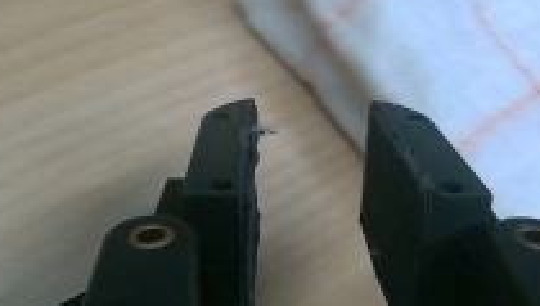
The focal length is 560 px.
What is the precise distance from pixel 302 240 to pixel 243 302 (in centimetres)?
5.1

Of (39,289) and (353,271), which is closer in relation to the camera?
(39,289)

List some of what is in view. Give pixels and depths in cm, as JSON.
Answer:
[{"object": "cloth", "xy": [510, 27], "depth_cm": 15.5}]

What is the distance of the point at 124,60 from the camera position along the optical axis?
14.5cm

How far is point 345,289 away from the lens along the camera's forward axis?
12.7 cm

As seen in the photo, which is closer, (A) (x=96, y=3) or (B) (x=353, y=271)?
(B) (x=353, y=271)

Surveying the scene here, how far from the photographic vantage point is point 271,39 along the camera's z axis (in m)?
0.158

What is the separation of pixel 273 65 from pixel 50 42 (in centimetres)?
6.0

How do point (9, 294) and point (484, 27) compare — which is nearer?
point (9, 294)

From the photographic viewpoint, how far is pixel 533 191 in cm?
13.1

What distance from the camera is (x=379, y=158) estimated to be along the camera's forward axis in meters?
0.094

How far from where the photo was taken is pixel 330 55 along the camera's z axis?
5.75 inches

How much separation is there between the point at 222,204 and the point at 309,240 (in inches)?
2.35

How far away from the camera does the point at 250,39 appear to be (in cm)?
16.1

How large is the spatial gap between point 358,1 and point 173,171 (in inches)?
2.44

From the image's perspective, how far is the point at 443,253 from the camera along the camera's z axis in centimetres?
7.6

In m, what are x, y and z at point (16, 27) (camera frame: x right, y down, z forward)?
(-0.065, -0.033, 0.141)

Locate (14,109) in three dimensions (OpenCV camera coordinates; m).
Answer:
(-0.060, -0.010, 0.128)
